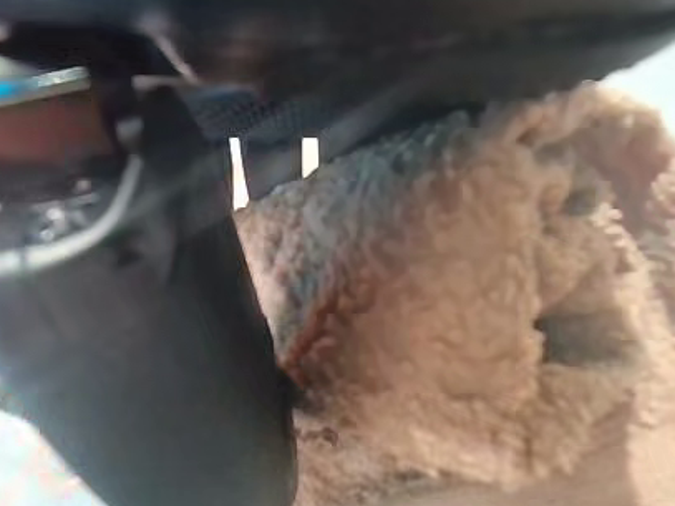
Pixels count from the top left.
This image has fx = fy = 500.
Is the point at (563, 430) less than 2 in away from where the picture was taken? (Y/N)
N
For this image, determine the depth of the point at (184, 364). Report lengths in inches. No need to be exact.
about 2 in
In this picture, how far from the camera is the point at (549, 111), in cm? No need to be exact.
about 7 cm
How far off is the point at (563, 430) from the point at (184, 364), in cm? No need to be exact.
about 6 cm
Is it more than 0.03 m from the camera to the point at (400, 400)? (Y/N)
Y
